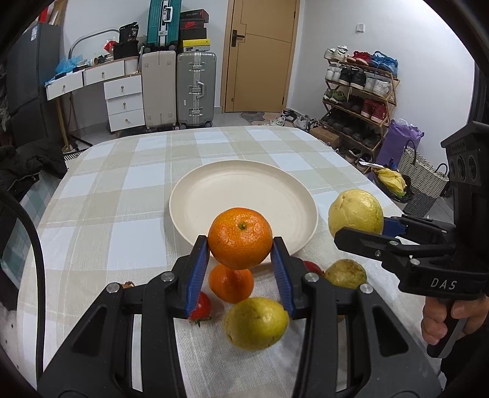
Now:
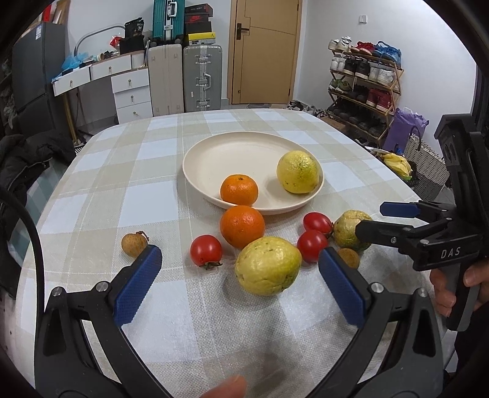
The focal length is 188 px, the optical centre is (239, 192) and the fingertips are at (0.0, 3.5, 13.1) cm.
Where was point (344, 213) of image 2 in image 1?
[335, 263]
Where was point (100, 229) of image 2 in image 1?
[90, 270]
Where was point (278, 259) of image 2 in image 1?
[265, 326]
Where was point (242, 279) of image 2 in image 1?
[230, 338]
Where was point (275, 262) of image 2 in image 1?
[262, 328]
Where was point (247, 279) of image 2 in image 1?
[235, 339]
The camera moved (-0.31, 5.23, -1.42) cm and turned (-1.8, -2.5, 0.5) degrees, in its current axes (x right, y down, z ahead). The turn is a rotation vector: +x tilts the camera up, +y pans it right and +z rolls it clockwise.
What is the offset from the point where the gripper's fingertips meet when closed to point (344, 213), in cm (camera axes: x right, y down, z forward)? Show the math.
Match in image 1: (335, 263)
Lens distortion: too large to triangulate
Depth by eye ~ 20.3 cm
Right of the camera ~ 12.7 cm
Down from the camera ~ 2.6 cm
From the fingertips = (right, down, depth) - fingertips = (12.7, 2.6, 20.3) - (0.0, 3.5, 13.1) = (12.7, -0.9, 7.2) cm
Is that point where the fingertips would close? no
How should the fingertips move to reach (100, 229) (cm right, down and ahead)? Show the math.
Match in image 1: (90, 270)
Lens distortion: too large to triangulate
Depth by eye ~ 20.8 cm
Right of the camera ~ -19.6 cm
Down from the camera ~ 5.2 cm
From the fingertips = (right, down, depth) - fingertips = (-19.6, 5.2, 20.8) - (0.0, 3.5, 13.1) = (-19.6, 1.7, 7.7) cm
Is that point where the fingertips would close? no
